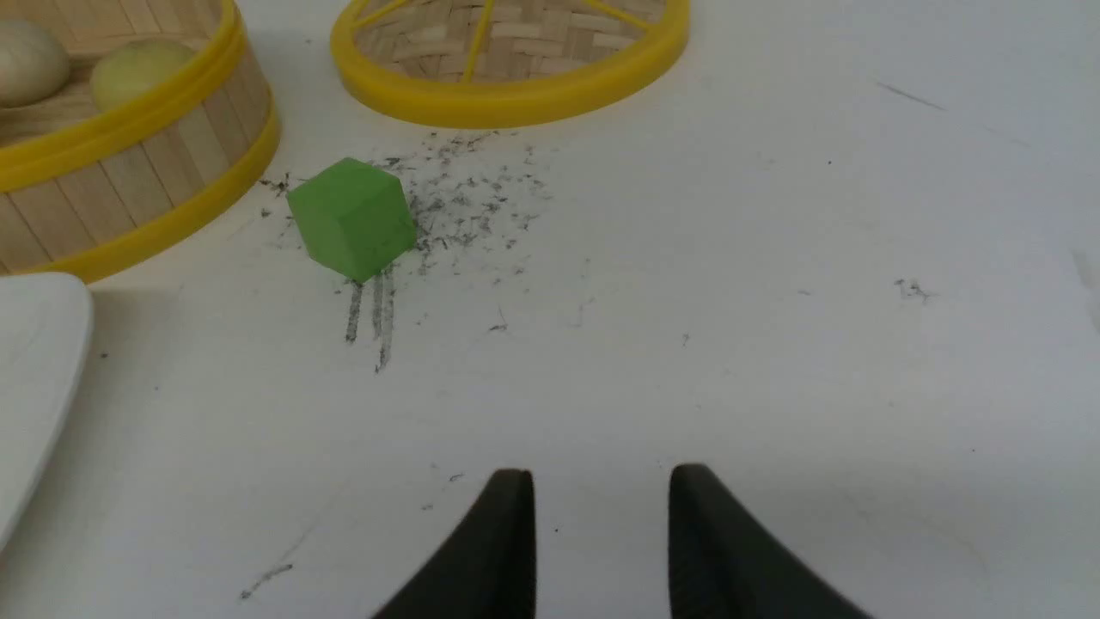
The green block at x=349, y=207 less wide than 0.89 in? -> No
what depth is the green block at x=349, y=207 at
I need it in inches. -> 12.4 in
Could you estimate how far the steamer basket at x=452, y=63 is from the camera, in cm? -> 43.1 cm
